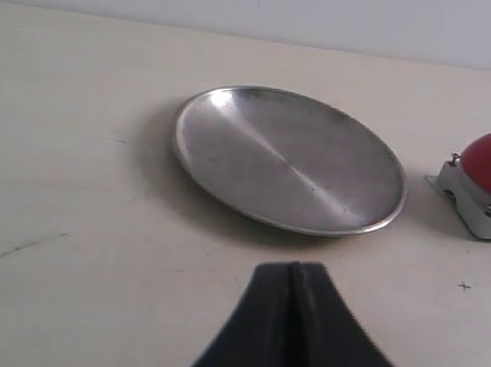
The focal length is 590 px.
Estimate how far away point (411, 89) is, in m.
0.719
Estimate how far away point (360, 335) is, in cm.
8.9
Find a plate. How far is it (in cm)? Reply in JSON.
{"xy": [275, 154], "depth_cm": 51.1}
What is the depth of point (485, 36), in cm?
81.7
